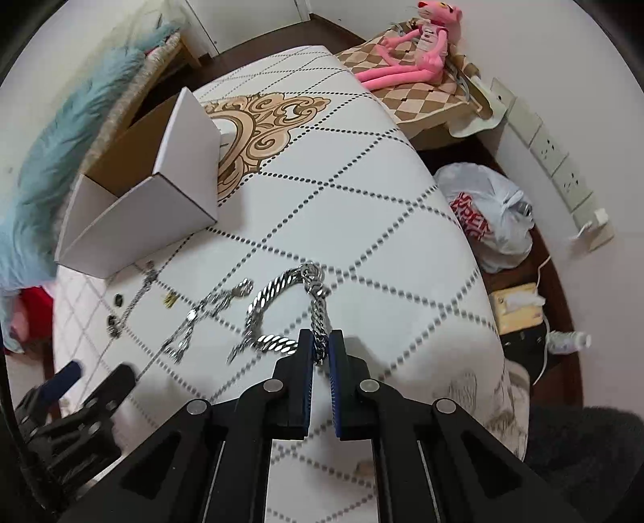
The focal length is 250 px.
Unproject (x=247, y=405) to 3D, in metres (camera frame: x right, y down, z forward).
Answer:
(-0.023, 0.042, 0.069)

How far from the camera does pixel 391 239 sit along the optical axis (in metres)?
0.143

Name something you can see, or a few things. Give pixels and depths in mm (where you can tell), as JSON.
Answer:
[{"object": "table", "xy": [403, 225], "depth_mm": 144}, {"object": "heavy silver chain", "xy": [273, 288]}]

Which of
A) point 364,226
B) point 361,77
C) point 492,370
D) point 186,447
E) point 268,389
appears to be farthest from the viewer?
point 361,77

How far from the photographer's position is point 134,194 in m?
0.119

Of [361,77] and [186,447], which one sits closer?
[186,447]

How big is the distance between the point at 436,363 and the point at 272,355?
93 mm

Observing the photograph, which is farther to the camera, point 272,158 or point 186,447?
point 272,158

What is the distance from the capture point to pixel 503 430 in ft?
0.306

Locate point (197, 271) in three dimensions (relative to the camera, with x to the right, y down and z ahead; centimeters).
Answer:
(-9.2, -0.1, 17.0)

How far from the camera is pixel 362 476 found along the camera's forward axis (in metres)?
0.106

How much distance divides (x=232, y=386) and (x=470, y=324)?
147 mm

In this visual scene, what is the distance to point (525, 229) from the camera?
39.5 cm

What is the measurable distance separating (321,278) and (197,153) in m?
0.137

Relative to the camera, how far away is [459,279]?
12.7cm

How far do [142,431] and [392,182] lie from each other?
286 mm

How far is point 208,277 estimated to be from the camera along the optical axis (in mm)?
165

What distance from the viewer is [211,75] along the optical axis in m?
1.204
